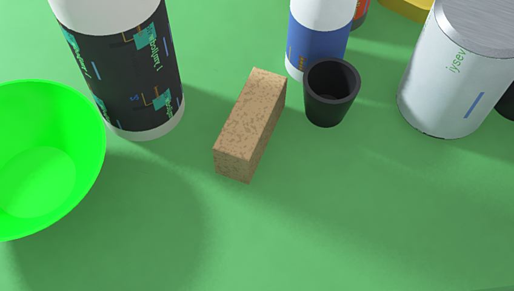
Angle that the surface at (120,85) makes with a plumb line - 0°
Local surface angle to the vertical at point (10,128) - 38°
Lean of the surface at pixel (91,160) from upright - 37°
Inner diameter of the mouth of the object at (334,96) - 0.038 m
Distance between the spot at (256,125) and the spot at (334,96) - 0.091 m
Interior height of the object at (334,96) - 0.038 m
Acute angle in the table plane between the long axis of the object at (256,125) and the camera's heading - 21°
